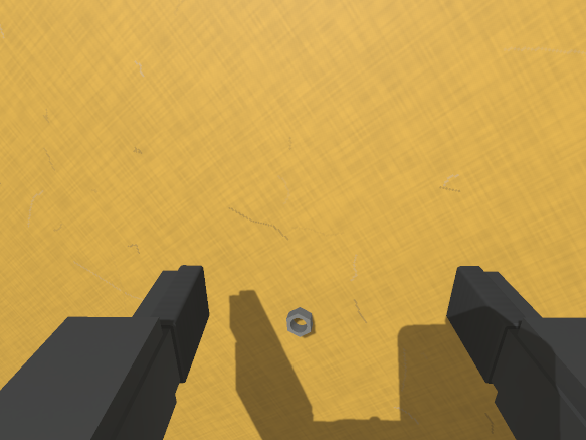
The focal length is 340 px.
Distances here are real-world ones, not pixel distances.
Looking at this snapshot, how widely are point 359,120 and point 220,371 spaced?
0.128m

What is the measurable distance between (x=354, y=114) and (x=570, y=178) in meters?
0.071

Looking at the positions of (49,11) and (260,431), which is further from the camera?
(260,431)

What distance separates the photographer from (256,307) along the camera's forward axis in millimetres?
144

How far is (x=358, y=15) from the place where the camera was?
10.2 centimetres

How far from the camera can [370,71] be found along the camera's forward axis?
10.7 cm

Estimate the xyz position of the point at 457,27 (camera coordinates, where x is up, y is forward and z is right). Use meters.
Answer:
(0.057, 0.098, 0.049)

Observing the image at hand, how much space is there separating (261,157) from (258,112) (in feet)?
0.052

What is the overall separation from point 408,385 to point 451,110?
11.0 centimetres

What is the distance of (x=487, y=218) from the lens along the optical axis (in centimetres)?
11.3

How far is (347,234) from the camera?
12.5 centimetres

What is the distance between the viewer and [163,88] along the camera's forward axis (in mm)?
123

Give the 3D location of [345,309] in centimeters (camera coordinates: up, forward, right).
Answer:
(-3.6, 13.6, 2.1)

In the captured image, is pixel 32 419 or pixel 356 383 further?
pixel 356 383

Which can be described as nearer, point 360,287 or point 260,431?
point 360,287

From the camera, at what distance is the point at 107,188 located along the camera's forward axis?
0.463 ft

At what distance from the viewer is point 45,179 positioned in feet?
0.479
